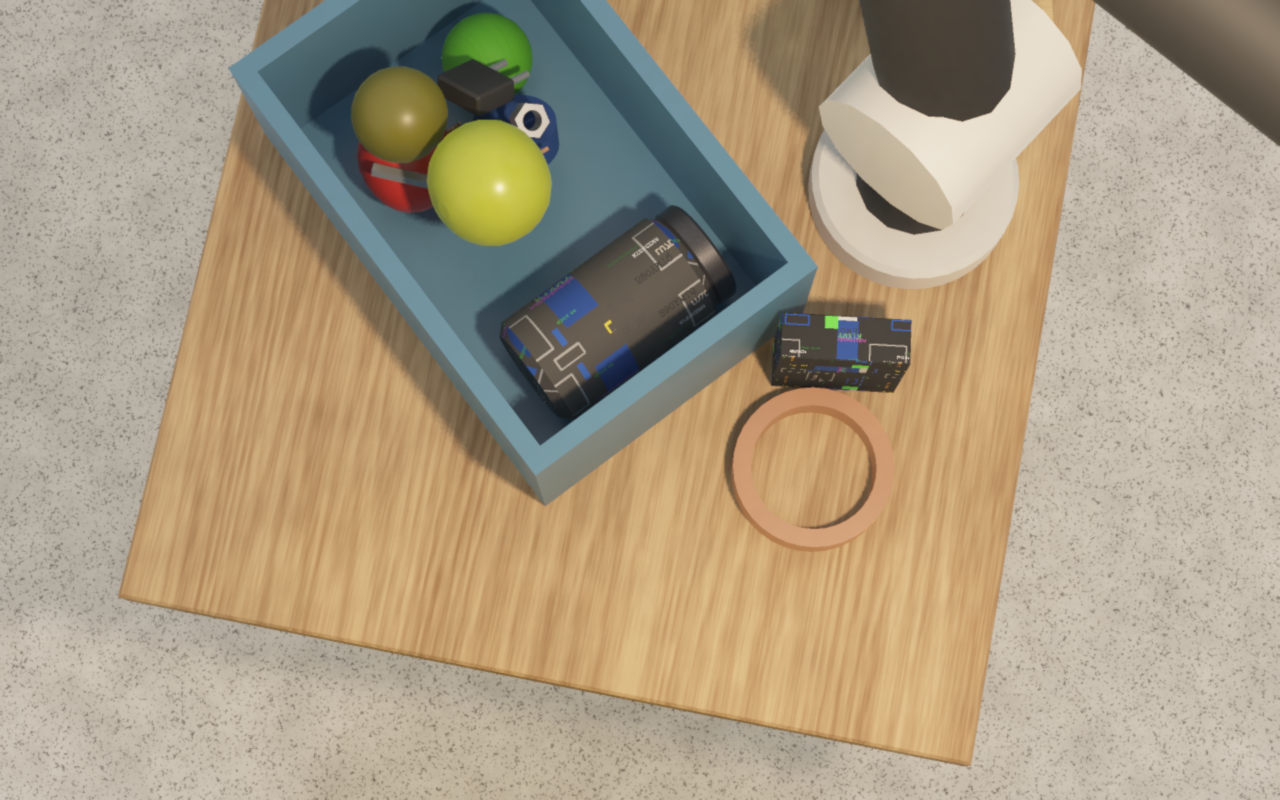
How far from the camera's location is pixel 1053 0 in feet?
4.41

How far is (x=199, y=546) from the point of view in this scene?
1.28 meters

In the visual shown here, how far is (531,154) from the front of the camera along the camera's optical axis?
3.907 feet

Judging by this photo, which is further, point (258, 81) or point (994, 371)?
point (994, 371)

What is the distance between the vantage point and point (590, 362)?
1227mm

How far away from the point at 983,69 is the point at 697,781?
1.15m

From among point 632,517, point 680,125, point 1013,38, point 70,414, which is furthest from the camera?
point 70,414

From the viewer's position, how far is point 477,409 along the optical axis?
1243 mm

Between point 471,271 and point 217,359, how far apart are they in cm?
16.7

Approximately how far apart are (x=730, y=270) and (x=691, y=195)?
5.3 centimetres

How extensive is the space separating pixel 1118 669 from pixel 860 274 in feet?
3.04

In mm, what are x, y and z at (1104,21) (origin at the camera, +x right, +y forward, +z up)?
(495, 2222, 404)

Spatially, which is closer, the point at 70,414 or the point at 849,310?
the point at 849,310

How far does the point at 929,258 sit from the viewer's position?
1.27 m

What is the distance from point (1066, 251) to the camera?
7.130 ft

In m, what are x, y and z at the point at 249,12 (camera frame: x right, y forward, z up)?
(-0.417, 2.225, 0.414)

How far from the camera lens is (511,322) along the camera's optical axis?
124.0 centimetres
